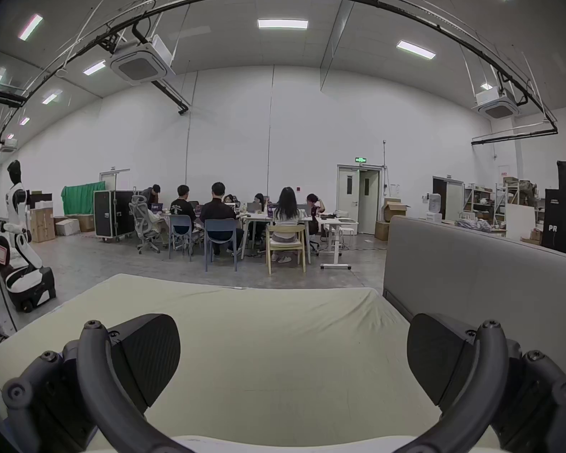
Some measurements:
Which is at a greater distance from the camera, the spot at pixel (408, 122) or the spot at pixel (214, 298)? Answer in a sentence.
Of the two, the spot at pixel (408, 122) and the spot at pixel (214, 298), the farther is the spot at pixel (408, 122).
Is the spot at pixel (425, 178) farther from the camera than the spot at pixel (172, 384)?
Yep
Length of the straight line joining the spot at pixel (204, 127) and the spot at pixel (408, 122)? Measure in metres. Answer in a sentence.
The distance from the spot at pixel (204, 127) to the spot at pixel (408, 122) is 6.80 meters.
